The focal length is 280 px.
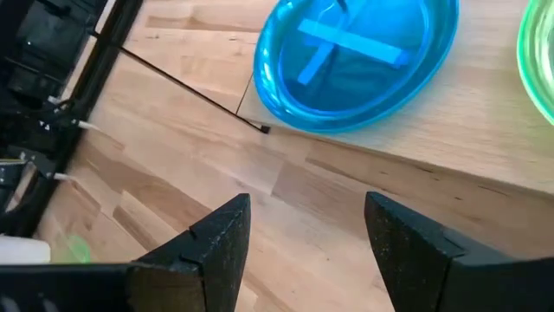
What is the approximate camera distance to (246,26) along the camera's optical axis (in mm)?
378

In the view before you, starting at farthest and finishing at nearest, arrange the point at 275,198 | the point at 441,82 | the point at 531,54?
1. the point at 275,198
2. the point at 441,82
3. the point at 531,54

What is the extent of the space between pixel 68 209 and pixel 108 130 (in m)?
0.15

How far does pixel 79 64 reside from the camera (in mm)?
636

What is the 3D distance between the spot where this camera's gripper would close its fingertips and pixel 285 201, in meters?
0.17

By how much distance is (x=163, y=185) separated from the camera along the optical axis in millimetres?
376

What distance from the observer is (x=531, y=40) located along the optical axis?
0.499 ft

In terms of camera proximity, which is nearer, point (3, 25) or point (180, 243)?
point (180, 243)

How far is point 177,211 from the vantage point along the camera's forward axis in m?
0.35

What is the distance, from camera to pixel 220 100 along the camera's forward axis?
364 mm

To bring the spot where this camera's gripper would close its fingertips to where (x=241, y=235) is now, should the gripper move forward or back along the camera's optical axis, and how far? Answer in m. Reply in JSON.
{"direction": "back", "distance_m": 0.021}

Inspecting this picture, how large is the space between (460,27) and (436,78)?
0.126 feet

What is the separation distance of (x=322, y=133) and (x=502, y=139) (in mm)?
110

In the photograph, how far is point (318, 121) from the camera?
21.4 cm

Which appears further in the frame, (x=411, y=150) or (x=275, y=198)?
(x=275, y=198)

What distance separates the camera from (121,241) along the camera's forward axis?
1.279 ft

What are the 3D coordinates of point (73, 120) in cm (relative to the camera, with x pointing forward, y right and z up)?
(53.4, -40.2, 7.0)

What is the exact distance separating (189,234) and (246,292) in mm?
227

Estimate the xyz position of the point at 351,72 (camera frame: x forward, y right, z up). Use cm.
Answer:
(21.6, 5.3, 6.5)

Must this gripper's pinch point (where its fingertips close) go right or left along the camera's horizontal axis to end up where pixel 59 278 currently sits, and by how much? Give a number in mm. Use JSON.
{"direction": "left", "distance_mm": 39}

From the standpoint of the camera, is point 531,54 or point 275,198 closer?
point 531,54

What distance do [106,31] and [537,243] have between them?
2.428 ft

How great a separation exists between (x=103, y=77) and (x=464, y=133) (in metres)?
0.63

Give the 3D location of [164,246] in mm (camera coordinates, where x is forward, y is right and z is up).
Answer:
(65, -27, -21)

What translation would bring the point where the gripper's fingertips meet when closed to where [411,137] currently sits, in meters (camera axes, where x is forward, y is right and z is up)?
(0.077, 0.075, 0.031)

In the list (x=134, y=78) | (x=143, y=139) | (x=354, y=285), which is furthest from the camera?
(x=134, y=78)

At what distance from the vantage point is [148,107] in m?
0.45
